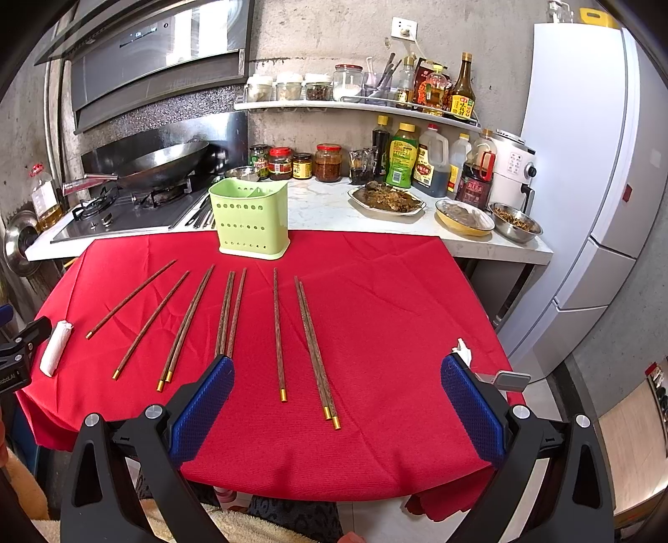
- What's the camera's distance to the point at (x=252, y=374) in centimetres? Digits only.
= 30.3
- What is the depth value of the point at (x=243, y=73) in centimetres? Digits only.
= 59.2
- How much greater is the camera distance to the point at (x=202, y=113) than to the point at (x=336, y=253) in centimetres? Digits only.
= 18.0
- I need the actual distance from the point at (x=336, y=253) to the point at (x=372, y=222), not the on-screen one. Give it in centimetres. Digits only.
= 18.0
